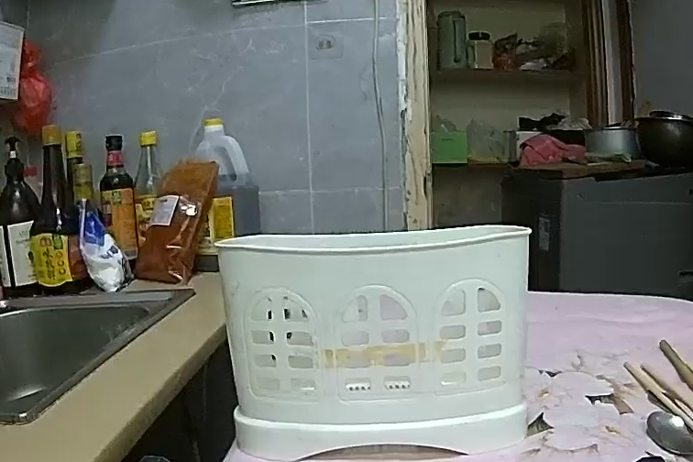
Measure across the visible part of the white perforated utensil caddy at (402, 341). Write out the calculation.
True span ≈ 17.6 cm
Edge pixels: (230, 349), (525, 337)
Span in the image = sqrt((525 - 230)^2 + (349 - 337)^2) = 295 px
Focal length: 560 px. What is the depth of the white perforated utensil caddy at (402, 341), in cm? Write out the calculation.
Depth = focal length * true span / span in the image = 560 * 17.6 / 295 = 33.4 cm
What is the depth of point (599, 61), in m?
1.987
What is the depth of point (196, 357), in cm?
50.9
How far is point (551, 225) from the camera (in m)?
1.379
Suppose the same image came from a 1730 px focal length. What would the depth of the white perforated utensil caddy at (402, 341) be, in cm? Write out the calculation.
Depth = focal length * true span / span in the image = 1730 * 17.6 / 295 = 103.2 cm
